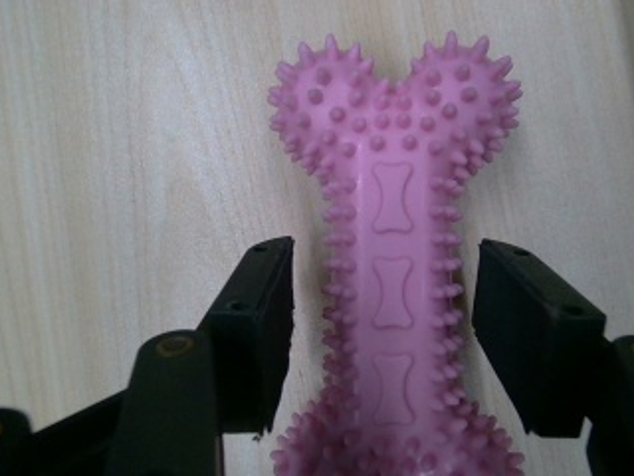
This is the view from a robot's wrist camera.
[request] Say the depth of pixel 492,112. [inches] A rough figure will do.
[reply] Pixel 492,112 sits about 4 inches away.
[request] What is the distance between the camera and pixel 508,344 in inches? A rough figure will do.
[reply] I'd estimate 3 inches.
[request] What is the depth value of pixel 599,197 in inches? A rough figure will do.
[reply] Depth: 4 inches.
[request] Along the viewing direction, how far away is pixel 159,108 in inches? A rough figure will do.
[reply] Depth: 5 inches.
[request] Report the point-to-point distance between pixel 508,344 and pixel 159,108. [inches] A rough figure will do.
[reply] About 4 inches, straight-line.
[request] Depth of pixel 199,133 from the viewer in inches? A rough figure will do.
[reply] 5 inches, roughly.
